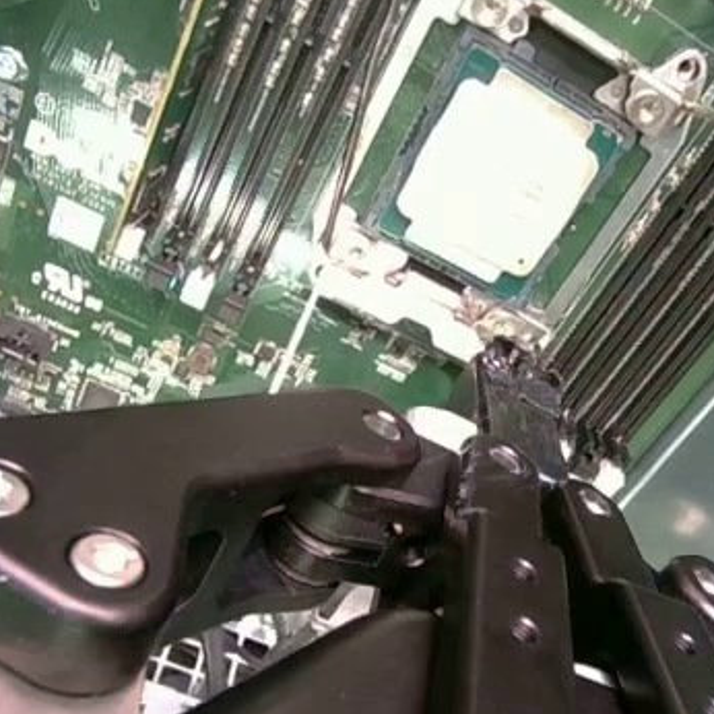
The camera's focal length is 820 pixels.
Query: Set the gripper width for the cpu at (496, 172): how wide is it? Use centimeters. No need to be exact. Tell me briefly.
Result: In reality, the cpu at (496, 172) is 4 cm wide.
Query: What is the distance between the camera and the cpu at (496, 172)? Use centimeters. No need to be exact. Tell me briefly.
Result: Relative to the camera, the cpu at (496, 172) sits at a depth of 21 cm.
